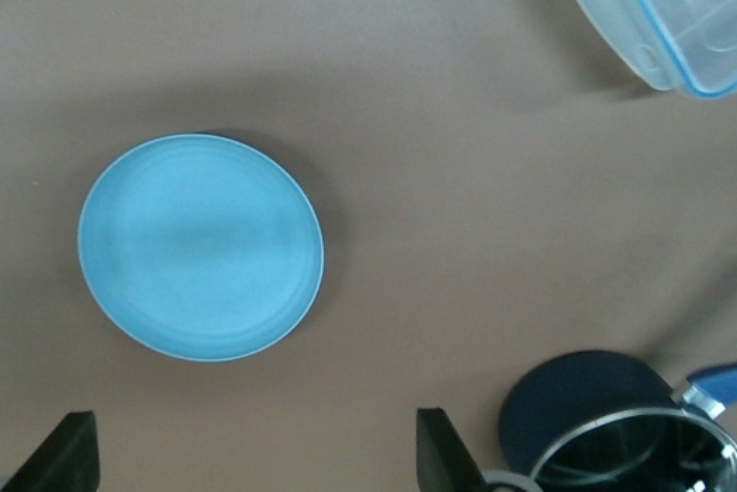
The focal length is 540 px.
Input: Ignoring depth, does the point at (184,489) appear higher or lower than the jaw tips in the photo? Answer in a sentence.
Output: The point at (184,489) is lower in the photo.
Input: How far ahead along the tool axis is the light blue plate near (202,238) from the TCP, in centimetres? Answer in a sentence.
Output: Along where the gripper points, the separation between its tips and the light blue plate near (202,238) is 29.3cm.
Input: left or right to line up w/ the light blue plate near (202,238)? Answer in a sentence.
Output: To bring the tool in line with the light blue plate near (202,238), nudge it left.
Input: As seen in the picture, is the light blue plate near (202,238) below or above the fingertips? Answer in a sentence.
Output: The light blue plate near (202,238) appears above the fingertips in the picture.
